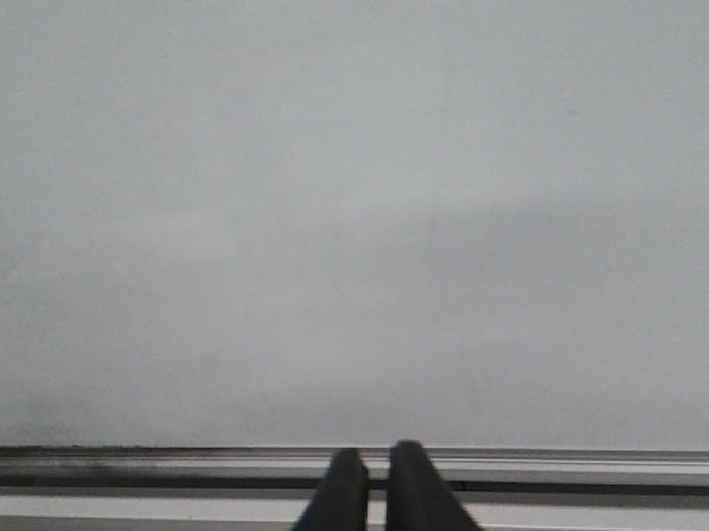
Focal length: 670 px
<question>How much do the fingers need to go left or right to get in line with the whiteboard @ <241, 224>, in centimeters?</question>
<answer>left 4.8 cm</answer>
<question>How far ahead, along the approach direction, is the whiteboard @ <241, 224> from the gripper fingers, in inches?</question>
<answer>~5.3 in</answer>
